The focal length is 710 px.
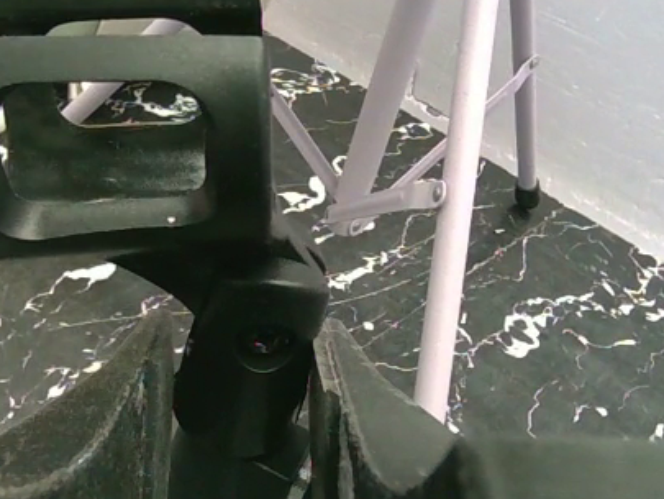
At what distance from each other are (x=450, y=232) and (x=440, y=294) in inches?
0.93

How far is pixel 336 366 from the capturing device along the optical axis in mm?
112

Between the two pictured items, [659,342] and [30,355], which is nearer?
[30,355]

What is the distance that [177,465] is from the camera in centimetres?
12.1

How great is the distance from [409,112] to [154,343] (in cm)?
49.0

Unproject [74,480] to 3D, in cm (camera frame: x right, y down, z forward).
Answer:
(-2.6, 2.4, 7.1)

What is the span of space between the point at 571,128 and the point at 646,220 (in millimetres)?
93

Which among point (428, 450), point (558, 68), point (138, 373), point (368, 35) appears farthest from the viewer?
point (368, 35)

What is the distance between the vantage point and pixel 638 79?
54.8 cm

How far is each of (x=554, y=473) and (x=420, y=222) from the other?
43.3 cm

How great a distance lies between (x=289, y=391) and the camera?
0.117m

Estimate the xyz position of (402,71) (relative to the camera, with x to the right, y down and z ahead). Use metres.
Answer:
(0.035, -0.090, 0.362)

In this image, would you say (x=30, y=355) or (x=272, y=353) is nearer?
(x=272, y=353)

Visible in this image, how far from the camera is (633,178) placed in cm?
57.0

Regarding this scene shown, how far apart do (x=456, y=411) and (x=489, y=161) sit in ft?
0.865

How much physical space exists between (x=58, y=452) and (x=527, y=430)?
1.024 feet

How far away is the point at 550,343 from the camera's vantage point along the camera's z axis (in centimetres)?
41.0

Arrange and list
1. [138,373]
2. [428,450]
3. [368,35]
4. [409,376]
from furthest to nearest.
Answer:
1. [368,35]
2. [409,376]
3. [138,373]
4. [428,450]

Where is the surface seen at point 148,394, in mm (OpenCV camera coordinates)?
(-29, 23, 109)

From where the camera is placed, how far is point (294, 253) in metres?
0.109

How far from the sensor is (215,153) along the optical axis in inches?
3.49

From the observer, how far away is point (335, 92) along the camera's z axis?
579 mm

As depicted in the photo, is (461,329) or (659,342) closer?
(461,329)
